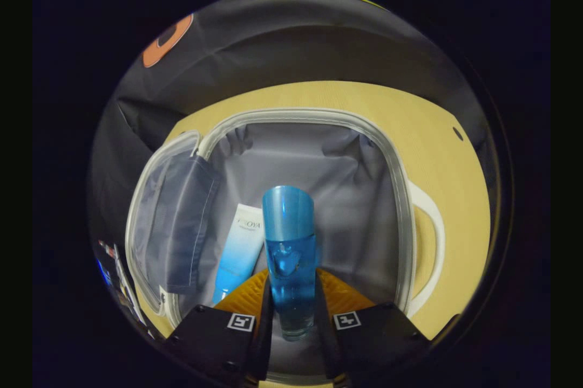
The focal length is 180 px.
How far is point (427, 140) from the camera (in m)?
0.23
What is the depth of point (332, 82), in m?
0.36
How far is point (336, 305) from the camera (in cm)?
8.6
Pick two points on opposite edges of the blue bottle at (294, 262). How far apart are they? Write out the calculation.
Physical size ~ 3.5 cm
Endpoints: (267, 265), (318, 261)
Apparent size = sqrt((318 - 267)**2 + (265 - 261)**2) = 51 px
